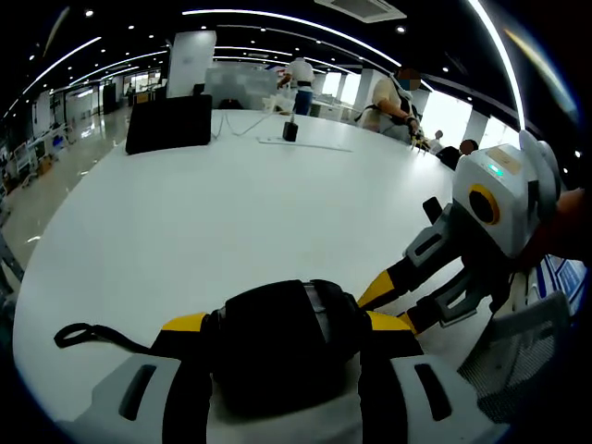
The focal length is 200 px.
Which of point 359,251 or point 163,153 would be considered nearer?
point 359,251

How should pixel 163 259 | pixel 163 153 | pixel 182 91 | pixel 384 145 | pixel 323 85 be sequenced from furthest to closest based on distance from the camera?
pixel 323 85
pixel 182 91
pixel 384 145
pixel 163 153
pixel 163 259

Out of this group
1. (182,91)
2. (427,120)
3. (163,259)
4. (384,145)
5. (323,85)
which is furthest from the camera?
(323,85)

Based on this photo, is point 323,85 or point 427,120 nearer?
point 427,120

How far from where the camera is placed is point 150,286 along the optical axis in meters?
0.148

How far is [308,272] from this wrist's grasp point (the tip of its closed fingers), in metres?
0.089

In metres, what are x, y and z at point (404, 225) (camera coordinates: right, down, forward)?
(0.206, 0.002, 0.314)

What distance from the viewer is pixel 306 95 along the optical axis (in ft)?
7.357

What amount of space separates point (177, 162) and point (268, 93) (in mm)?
943

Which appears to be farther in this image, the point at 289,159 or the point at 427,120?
the point at 427,120

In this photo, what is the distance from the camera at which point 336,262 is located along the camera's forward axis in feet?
0.723

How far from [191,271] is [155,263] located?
1.73 inches

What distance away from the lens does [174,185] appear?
279 millimetres

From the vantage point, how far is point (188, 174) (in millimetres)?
312

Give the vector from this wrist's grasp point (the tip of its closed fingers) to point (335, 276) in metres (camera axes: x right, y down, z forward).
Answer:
(0.044, -0.002, 0.089)

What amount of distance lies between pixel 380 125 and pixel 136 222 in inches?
64.44

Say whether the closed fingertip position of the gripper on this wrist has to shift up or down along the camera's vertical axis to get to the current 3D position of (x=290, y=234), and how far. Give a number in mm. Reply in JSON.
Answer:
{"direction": "up", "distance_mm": 46}

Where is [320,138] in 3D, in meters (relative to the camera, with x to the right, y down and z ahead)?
(0.105, -0.312, 0.657)

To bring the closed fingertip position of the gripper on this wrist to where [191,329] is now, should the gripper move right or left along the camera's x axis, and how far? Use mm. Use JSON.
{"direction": "left", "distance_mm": 54}

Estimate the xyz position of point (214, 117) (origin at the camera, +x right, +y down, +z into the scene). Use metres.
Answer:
(-0.331, -0.455, 0.703)

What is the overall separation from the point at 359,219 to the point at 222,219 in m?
0.203

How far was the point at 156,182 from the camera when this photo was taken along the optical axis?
10.91 inches

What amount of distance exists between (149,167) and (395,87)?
1782 millimetres

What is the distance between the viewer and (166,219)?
0.219 meters

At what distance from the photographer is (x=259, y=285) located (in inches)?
7.08

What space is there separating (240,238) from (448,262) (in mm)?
214

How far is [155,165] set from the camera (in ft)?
1.062
